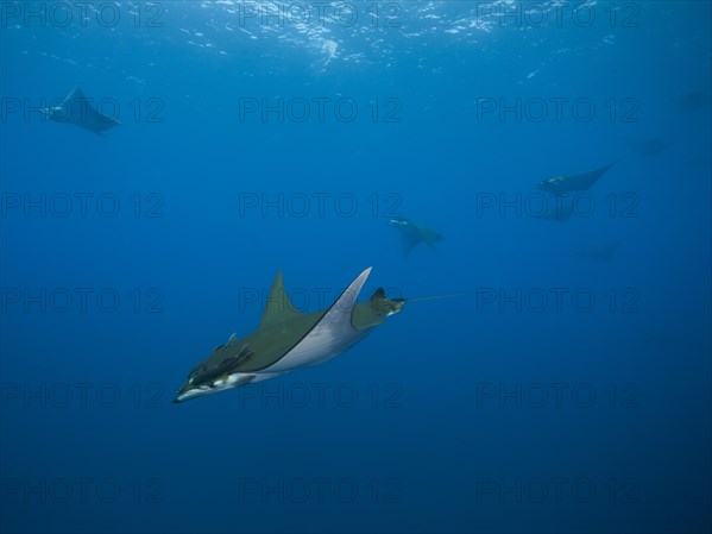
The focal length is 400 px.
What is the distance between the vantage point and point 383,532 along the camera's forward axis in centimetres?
1121

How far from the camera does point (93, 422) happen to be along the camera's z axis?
17.1 metres

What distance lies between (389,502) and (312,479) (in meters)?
2.56

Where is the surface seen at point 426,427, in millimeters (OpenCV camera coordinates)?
(2864, 6571, 16311)

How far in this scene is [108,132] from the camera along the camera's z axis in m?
26.4

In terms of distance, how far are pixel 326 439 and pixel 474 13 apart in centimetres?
1741

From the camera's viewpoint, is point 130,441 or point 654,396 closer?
point 130,441

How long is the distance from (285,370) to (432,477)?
40.4 feet

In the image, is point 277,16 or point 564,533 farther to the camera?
point 277,16

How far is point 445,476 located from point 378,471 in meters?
2.33

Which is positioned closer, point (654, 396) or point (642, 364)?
point (654, 396)

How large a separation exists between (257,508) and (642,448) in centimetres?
1424

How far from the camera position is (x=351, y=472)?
43.7ft

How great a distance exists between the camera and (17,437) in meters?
15.9

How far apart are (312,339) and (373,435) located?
45.7 feet

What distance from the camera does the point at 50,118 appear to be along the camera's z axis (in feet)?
28.4

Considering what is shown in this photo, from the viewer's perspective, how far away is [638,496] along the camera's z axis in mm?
12883

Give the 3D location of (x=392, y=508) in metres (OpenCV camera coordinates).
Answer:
(1.11, 7.28, 12.02)

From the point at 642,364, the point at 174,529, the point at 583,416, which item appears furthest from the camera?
the point at 642,364

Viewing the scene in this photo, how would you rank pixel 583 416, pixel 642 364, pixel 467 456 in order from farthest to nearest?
pixel 642 364 > pixel 583 416 > pixel 467 456

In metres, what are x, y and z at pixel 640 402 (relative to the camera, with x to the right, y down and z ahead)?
(13.46, 6.44, 18.94)

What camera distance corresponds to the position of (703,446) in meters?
14.9

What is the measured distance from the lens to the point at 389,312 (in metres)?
3.73
